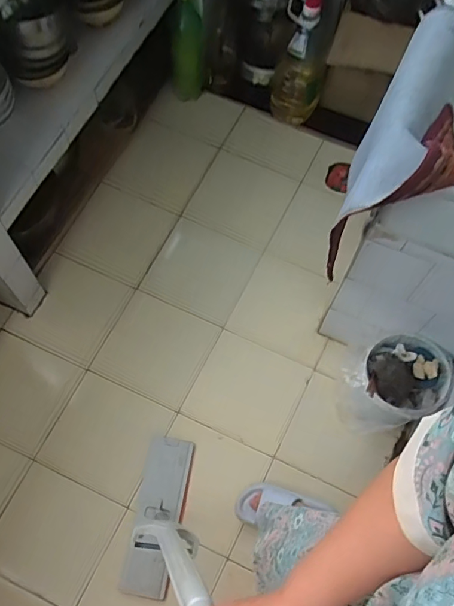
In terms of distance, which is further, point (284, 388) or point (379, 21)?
point (379, 21)

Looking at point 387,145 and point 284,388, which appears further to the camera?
point 284,388

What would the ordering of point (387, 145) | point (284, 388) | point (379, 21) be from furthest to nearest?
1. point (379, 21)
2. point (284, 388)
3. point (387, 145)

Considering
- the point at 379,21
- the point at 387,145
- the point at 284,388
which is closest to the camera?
the point at 387,145

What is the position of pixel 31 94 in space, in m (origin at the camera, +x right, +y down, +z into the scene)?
(-0.505, -0.490, 1.347)

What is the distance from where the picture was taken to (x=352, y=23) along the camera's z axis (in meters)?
1.624

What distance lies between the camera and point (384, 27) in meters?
1.572

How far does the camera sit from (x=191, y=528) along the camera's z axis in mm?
1139

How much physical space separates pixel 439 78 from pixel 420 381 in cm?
62.2

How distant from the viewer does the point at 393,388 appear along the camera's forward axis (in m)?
1.152

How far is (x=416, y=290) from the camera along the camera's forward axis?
1133 mm

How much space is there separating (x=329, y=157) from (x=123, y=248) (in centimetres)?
78.2

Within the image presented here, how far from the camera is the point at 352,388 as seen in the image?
1.174 metres

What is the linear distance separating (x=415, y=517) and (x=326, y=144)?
1.619 m

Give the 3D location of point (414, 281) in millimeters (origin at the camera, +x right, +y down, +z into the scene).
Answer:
(413, -21, 1115)

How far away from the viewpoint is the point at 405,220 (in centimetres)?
98.2

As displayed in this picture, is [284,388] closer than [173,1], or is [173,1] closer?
[284,388]

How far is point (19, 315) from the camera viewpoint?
4.688 feet

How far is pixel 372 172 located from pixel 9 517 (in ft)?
3.882

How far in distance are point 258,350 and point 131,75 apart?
0.950 m

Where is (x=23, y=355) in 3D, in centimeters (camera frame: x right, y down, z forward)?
(-63.4, 18.6, 142.7)

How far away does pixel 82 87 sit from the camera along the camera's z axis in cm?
141.1

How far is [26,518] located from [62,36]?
1237 millimetres
